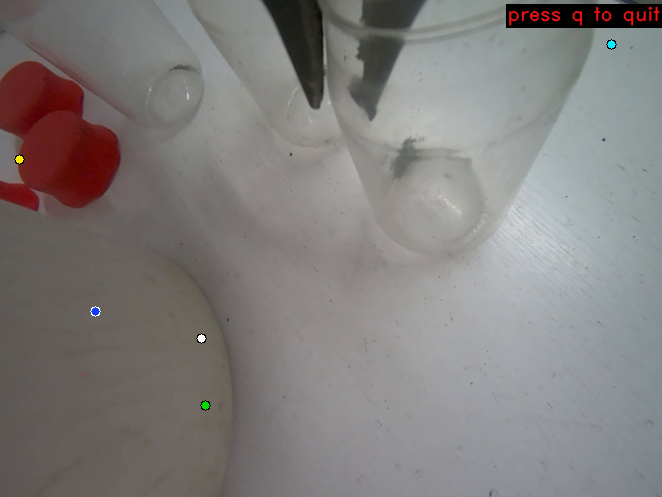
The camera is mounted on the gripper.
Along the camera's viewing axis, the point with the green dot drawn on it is 152 millimeters out.
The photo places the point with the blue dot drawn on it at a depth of 116 millimeters.
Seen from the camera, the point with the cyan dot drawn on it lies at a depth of 158 millimeters.
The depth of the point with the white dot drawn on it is 165 millimeters.
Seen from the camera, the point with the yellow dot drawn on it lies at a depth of 235 millimeters.
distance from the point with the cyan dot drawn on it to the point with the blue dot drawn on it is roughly 297 millimeters
